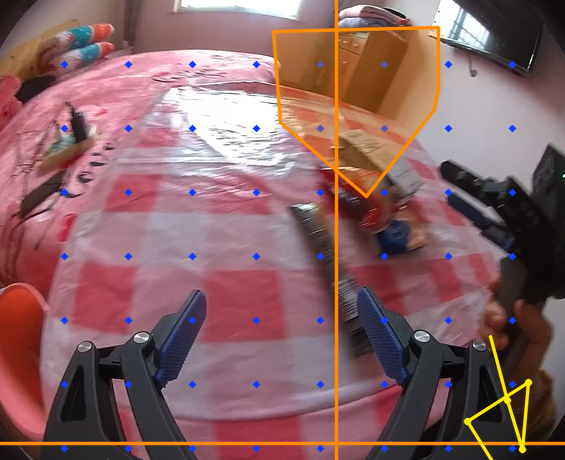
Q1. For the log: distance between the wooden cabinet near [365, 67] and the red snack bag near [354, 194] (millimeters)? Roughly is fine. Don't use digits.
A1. one thousand five hundred forty-three millimetres

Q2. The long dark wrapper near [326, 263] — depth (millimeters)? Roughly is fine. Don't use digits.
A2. one hundred seventy-two millimetres

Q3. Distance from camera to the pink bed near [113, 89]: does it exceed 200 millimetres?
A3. yes

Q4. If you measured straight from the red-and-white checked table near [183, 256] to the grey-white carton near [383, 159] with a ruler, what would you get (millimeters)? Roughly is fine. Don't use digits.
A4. two hundred sixty-one millimetres

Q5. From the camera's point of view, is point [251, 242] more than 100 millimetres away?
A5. yes

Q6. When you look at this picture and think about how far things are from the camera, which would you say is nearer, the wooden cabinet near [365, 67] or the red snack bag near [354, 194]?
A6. the red snack bag

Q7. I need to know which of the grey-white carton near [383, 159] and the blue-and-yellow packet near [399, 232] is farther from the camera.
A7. the grey-white carton

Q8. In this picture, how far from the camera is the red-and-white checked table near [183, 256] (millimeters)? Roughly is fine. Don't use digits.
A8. one hundred sixty-two millimetres

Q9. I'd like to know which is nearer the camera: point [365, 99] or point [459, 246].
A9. point [459, 246]

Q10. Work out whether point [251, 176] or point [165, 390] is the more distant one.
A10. point [251, 176]

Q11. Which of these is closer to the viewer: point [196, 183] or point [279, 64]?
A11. point [196, 183]

